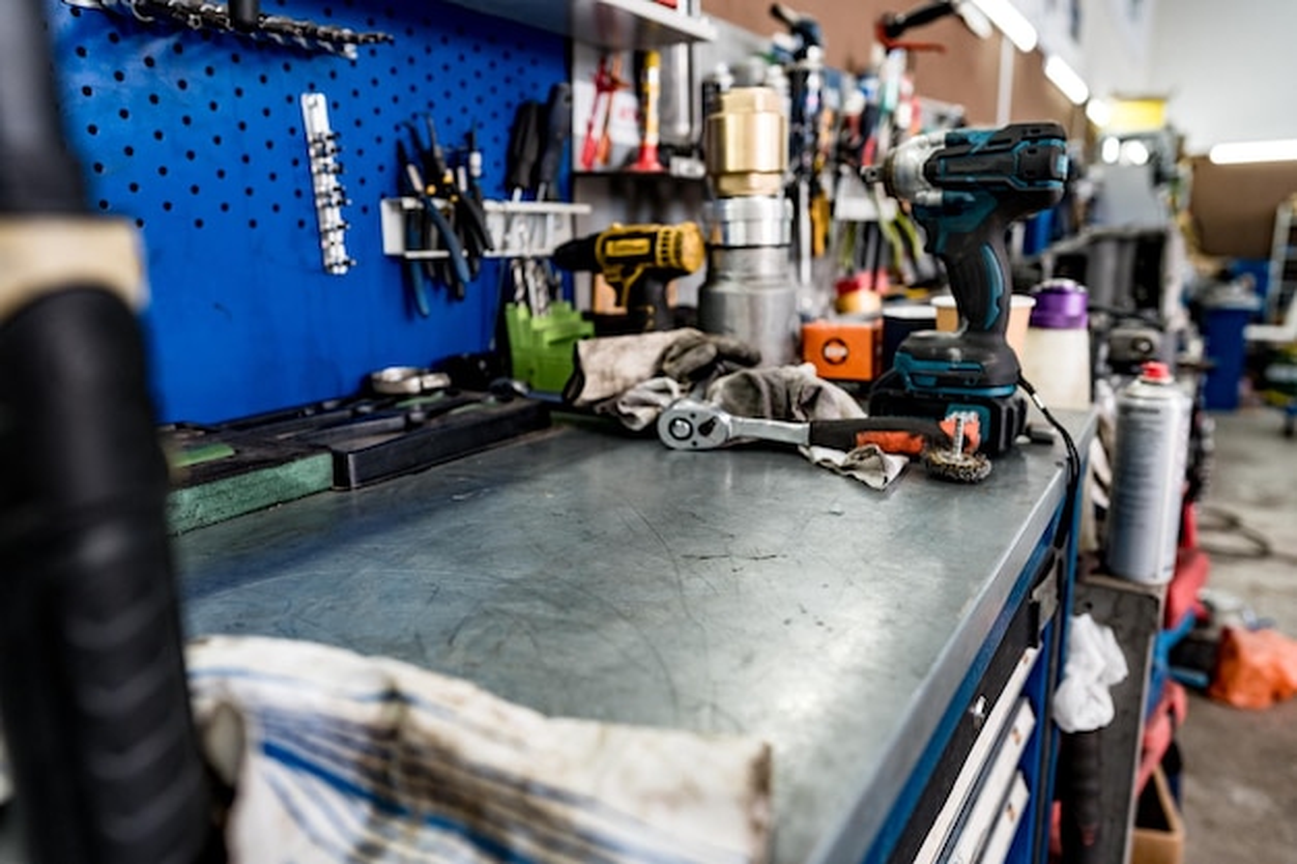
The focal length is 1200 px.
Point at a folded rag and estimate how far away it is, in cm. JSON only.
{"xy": [651, 361], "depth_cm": 105.6}
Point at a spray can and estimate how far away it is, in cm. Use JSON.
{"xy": [1148, 477], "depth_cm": 106.9}
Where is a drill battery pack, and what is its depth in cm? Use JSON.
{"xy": [945, 405], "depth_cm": 94.6}
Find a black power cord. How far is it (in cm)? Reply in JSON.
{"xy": [1070, 463], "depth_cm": 92.0}
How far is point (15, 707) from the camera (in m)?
0.44
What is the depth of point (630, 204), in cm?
140.7
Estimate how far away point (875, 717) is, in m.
0.56
